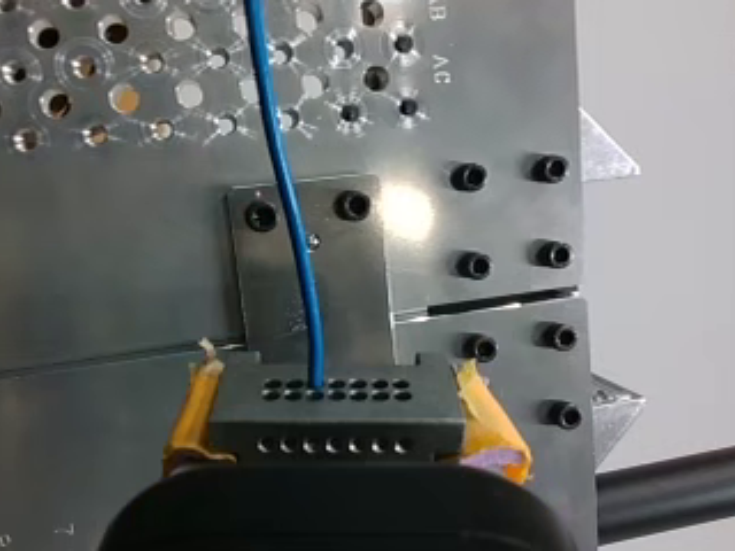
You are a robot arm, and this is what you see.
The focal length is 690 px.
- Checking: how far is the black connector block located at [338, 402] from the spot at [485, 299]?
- roughly 146 millimeters
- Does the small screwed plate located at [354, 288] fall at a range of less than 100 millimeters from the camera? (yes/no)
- no
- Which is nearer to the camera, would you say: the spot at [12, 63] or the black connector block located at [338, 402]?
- the black connector block located at [338, 402]
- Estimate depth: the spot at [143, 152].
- roughly 212 millimeters
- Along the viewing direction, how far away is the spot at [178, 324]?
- roughly 221 millimeters
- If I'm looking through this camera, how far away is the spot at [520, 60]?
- roughly 240 millimeters
